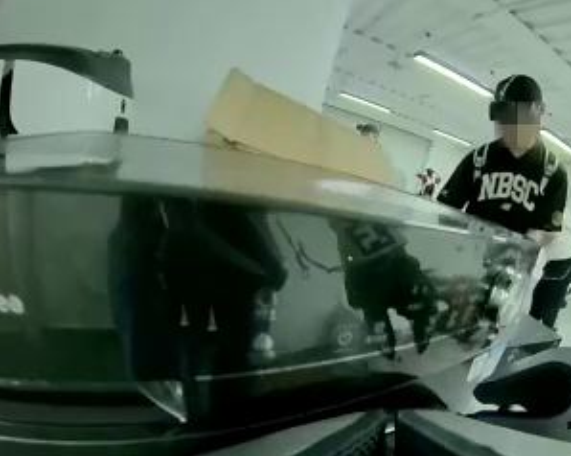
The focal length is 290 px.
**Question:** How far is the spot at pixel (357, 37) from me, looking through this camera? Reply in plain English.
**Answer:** The estimated depth of the spot at pixel (357, 37) from the camera is 350.2 cm.

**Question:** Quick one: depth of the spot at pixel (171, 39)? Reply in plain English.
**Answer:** The range from the camera to the spot at pixel (171, 39) is 115.4 cm.

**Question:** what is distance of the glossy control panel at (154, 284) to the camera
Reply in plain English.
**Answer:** From the lens, the glossy control panel at (154, 284) is about 12.7 cm away.

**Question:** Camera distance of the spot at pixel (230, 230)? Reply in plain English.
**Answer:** The camera's distance to the spot at pixel (230, 230) comes out to 13.3 cm.

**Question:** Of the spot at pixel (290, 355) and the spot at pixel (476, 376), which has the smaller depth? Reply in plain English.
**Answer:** Weighing the spot at pixel (290, 355) against the spot at pixel (476, 376) for camera distance, the nearer is the spot at pixel (290, 355).

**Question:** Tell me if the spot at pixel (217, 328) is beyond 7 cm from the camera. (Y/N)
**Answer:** Y.

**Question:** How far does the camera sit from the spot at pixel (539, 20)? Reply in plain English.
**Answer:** From the viewpoint of this photo, the spot at pixel (539, 20) is 158.7 cm away.

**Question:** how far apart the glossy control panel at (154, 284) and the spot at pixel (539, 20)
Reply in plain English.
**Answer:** The real-world distance between the glossy control panel at (154, 284) and the spot at pixel (539, 20) is approximately 311.8 cm.

